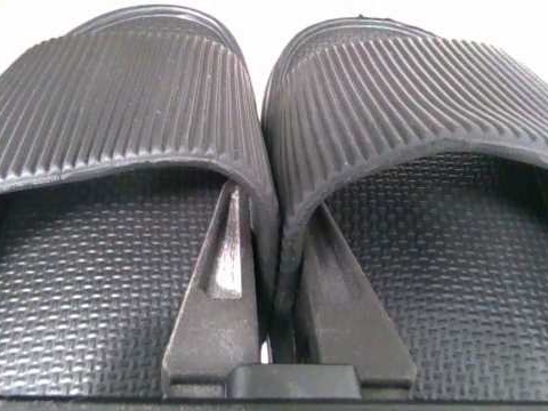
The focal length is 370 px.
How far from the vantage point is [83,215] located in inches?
4.55

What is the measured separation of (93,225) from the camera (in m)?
0.117

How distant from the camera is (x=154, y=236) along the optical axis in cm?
11.9

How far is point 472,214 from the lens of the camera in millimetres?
137

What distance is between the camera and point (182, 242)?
11.7 centimetres

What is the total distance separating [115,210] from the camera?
12.2 centimetres

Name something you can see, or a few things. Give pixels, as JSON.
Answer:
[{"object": "black slippers", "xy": [163, 114]}]
